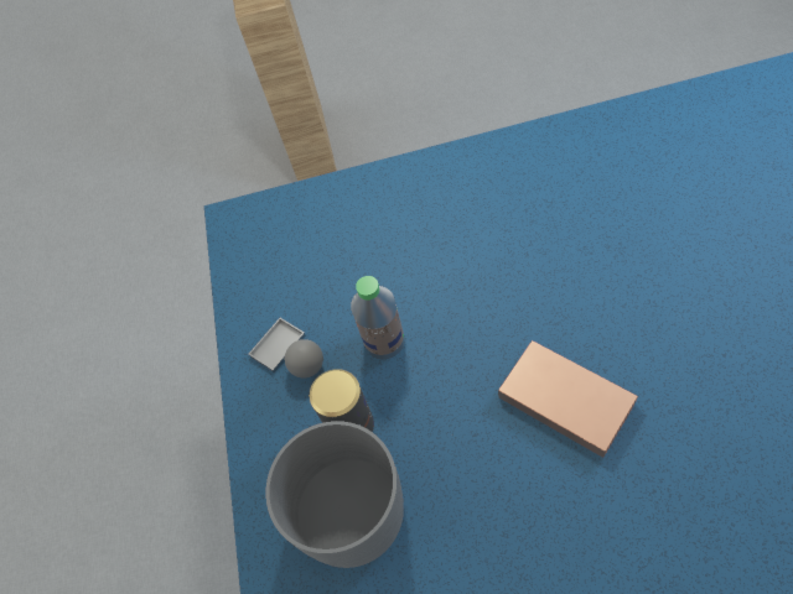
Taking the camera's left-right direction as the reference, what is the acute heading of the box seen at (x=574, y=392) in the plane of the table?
36°
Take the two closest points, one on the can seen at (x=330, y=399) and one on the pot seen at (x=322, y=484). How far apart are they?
7mm
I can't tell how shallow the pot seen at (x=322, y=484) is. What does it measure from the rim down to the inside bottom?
115mm
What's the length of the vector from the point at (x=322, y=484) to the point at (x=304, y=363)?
171mm
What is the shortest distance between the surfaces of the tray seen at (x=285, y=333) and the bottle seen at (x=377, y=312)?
94mm
